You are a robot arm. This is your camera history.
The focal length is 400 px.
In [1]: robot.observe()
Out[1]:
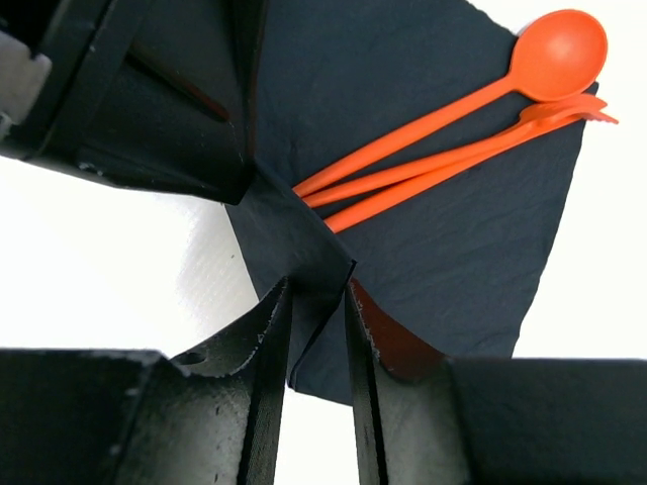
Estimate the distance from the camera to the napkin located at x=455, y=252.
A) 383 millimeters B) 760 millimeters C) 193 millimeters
C
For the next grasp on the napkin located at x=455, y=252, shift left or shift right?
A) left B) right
B
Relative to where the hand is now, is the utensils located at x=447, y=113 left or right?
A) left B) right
B
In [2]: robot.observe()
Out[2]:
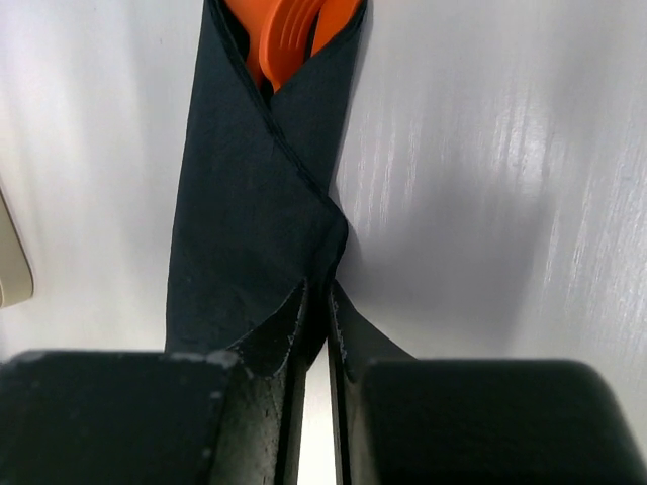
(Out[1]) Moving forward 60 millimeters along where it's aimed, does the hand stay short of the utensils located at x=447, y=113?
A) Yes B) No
A
